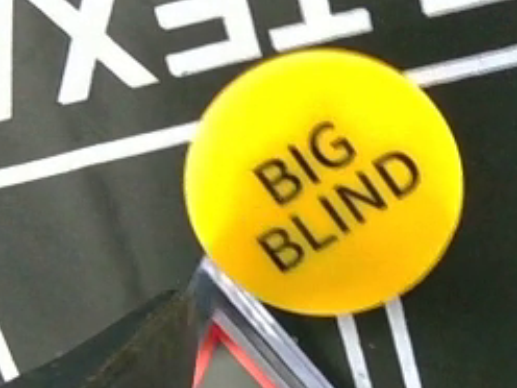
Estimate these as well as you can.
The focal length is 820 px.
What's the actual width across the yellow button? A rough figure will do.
about 2 in
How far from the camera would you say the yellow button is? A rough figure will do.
about 6 in
